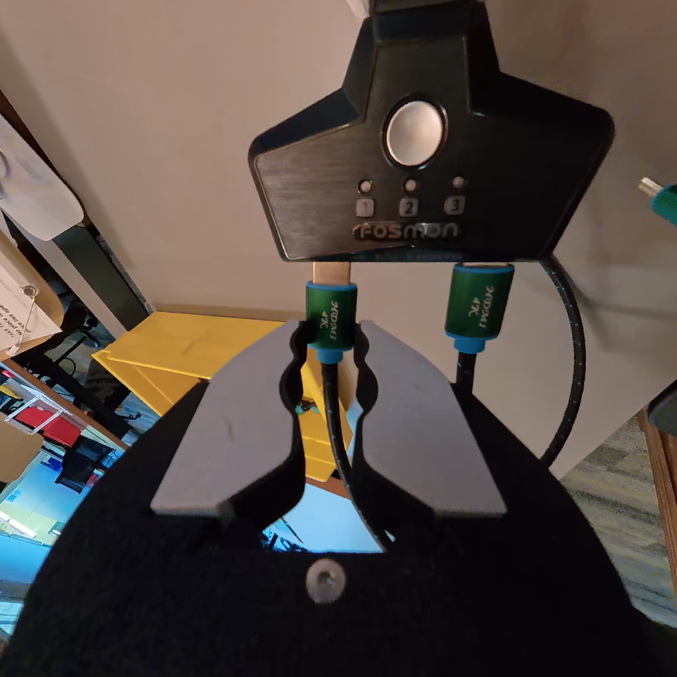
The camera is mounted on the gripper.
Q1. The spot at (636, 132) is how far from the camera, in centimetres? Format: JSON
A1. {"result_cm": 17.1}

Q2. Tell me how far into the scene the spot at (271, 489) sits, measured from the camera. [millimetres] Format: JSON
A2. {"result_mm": 66}

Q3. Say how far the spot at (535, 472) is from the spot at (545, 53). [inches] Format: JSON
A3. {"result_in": 7.6}

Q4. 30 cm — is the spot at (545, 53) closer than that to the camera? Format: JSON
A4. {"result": true}

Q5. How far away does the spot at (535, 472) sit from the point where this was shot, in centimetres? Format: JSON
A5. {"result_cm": 7.0}

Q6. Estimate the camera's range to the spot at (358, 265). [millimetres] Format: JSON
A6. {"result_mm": 291}

